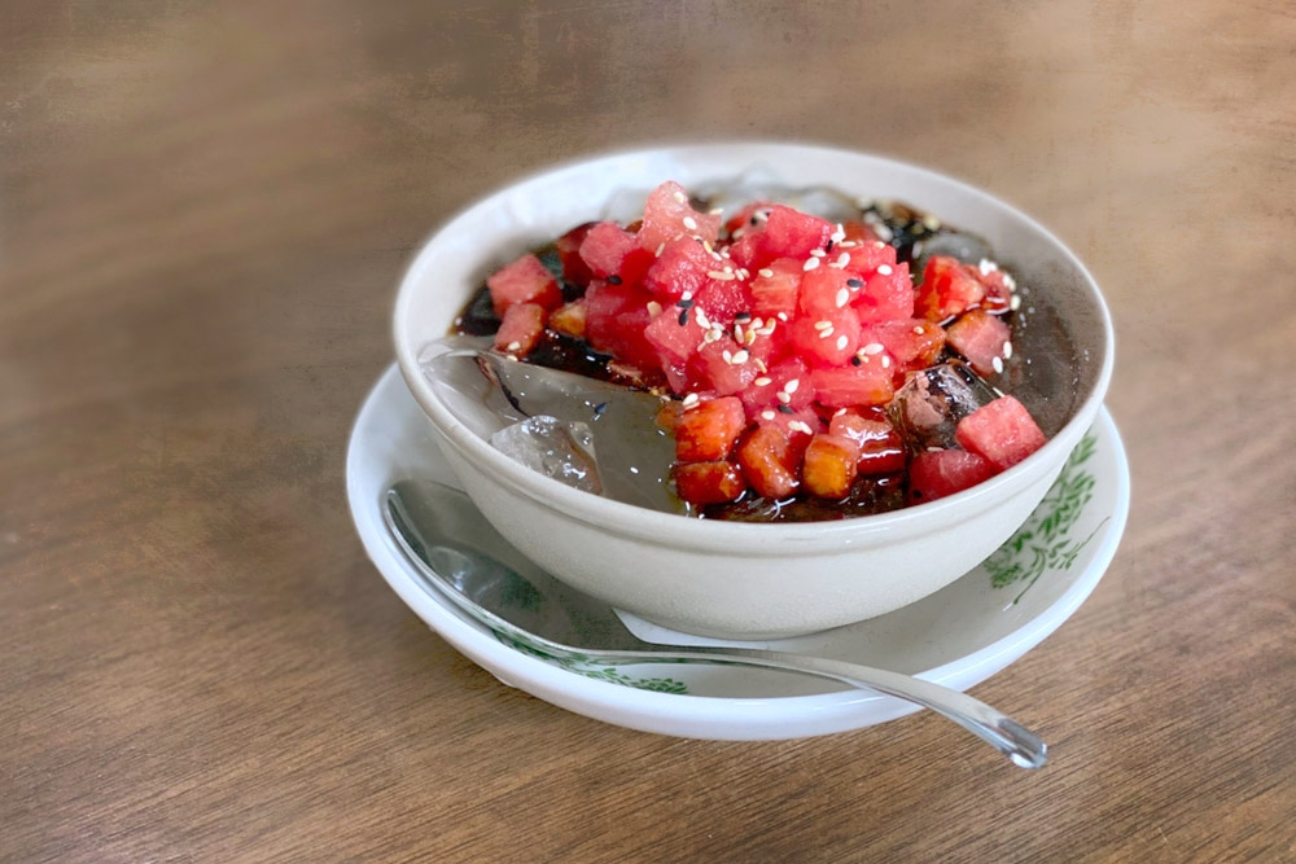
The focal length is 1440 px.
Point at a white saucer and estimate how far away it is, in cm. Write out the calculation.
Position in the image: (767, 696)
Edge pixels: (392, 586), (1072, 612)
Span in pixels = sqrt((1072 - 392)^2 + (612 - 586)^2) = 680 px
Actual span: about 14.9 cm
Depth = focal length * actual span / span in pixels = 1440 * 14.9 / 680 = 31.6 cm
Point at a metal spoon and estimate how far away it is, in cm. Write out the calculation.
Position in the image: (600, 631)
Edge pixels: (393, 533), (1046, 755)
Span in pixels = sqrt((1046 - 393)^2 + (755 - 533)^2) = 690 px
Actual span: about 15.5 cm
Depth = focal length * actual span / span in pixels = 1440 * 15.5 / 690 = 32.3 cm
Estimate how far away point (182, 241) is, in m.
0.40
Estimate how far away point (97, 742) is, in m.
0.32
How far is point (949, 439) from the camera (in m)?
0.31
